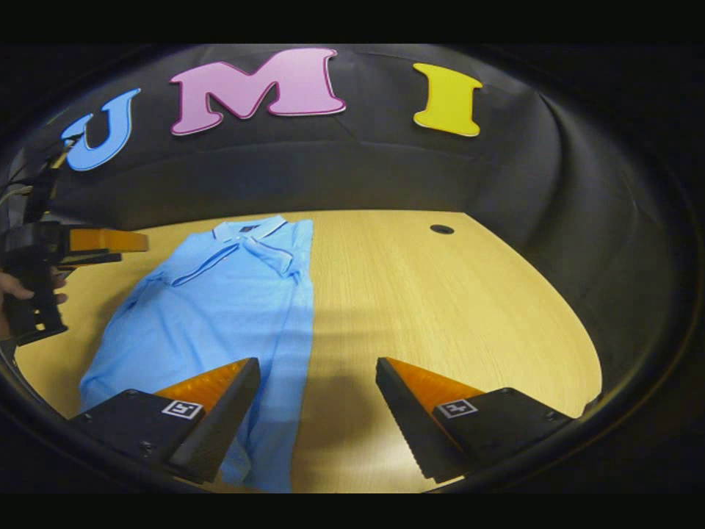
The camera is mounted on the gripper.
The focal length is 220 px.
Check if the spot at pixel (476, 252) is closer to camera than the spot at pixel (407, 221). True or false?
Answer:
true
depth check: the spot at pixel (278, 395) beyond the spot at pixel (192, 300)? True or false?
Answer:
false
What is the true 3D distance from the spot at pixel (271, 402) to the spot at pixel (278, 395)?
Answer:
around 0.5in
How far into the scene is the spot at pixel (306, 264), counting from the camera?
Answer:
around 14.0in
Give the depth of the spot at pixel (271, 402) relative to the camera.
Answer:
around 6.0in
